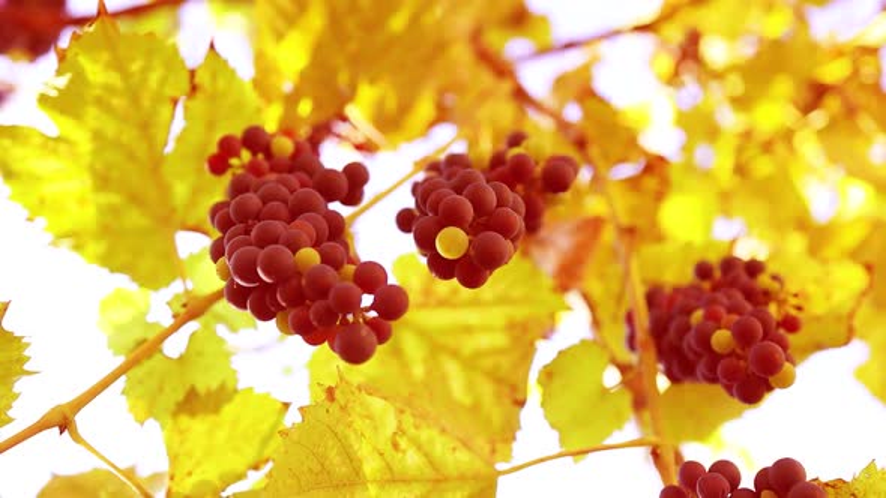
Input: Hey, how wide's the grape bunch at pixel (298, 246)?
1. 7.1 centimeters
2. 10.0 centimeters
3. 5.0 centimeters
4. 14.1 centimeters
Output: 1
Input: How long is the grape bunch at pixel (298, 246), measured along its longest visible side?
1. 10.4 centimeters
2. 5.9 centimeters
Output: 1
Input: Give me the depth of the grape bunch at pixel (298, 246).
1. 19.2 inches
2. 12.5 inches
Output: 1
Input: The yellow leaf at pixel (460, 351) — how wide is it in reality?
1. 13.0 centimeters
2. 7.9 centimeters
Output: 1
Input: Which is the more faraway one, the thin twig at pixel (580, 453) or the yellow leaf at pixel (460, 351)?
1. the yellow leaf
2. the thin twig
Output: 1
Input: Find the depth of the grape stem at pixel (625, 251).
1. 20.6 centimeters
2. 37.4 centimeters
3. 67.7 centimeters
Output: 3
